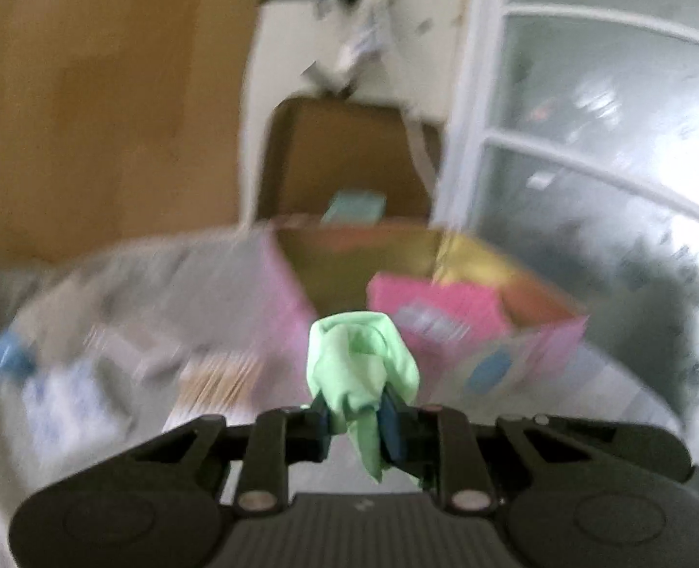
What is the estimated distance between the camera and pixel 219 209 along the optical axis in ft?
1.600

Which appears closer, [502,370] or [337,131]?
[502,370]

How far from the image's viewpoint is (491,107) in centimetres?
58.5

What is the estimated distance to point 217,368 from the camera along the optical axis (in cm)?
26.2

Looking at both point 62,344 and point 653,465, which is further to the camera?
point 62,344

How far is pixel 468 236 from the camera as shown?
0.528m

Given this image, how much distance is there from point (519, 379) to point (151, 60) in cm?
54.3

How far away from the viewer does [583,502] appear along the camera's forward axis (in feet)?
0.156

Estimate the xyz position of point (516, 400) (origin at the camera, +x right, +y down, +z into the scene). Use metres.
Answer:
(0.155, 0.107, 0.300)

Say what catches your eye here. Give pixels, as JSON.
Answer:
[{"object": "bunched green cloth", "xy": [362, 357]}]

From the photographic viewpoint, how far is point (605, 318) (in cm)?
47.3

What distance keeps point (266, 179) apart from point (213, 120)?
4.61 inches

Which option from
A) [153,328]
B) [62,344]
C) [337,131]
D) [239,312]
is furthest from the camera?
[337,131]

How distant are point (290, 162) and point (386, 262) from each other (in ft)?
0.688

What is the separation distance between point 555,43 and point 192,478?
27.90 inches

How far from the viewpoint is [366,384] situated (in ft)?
0.450

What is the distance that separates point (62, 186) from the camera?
1.097 ft

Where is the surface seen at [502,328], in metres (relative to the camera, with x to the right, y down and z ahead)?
(0.185, 0.052, 0.408)
